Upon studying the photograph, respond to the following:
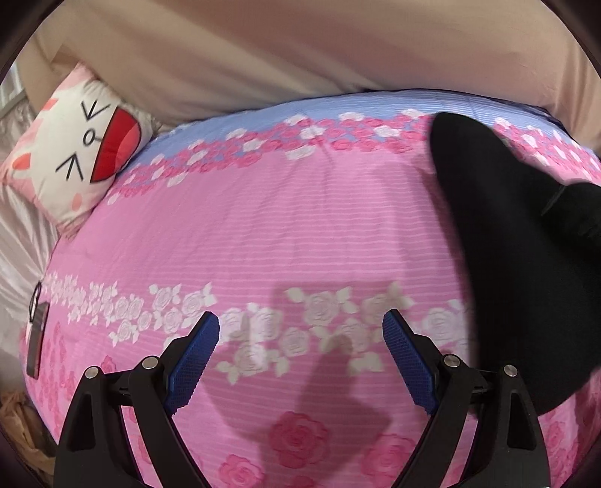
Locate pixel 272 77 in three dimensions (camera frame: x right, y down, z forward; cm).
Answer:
(-5.0, -30.6, 32.3)

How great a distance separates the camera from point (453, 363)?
65 mm

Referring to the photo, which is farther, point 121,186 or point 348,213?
point 121,186

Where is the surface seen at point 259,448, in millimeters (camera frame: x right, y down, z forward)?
(-26, 120, 103)

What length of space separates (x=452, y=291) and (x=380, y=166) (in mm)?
150

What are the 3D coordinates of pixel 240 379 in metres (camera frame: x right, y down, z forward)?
(-0.040, 0.084, 0.133)

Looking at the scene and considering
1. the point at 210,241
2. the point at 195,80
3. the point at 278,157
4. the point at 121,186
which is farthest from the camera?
the point at 121,186

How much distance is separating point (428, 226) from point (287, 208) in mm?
127

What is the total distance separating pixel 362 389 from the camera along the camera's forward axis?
0.116 meters

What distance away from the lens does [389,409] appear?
105mm

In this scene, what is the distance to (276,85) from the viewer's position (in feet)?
1.113

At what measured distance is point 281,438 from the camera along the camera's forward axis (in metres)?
0.106

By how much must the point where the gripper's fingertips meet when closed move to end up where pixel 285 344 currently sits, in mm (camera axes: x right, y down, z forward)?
(-10, 25, 12)

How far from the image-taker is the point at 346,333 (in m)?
0.139

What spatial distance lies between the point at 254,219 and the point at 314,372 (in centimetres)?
14.6

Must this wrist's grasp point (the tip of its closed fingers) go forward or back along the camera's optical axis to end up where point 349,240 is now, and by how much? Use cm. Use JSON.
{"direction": "forward", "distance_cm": 4.9}

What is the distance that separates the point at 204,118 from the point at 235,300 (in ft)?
1.495

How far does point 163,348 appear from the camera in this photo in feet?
0.505

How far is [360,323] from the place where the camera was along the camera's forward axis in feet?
0.461

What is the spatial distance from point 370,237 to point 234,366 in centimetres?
13.8

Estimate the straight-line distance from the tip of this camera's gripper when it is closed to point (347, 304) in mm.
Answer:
36

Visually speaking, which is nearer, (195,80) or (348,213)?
(348,213)

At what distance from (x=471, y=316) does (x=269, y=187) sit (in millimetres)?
220

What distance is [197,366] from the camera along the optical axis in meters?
0.081

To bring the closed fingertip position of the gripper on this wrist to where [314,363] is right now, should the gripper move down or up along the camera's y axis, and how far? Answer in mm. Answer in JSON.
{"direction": "down", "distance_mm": 34}

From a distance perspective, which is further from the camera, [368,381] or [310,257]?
[310,257]

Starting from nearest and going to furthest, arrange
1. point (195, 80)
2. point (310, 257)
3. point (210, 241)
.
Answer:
point (310, 257), point (210, 241), point (195, 80)
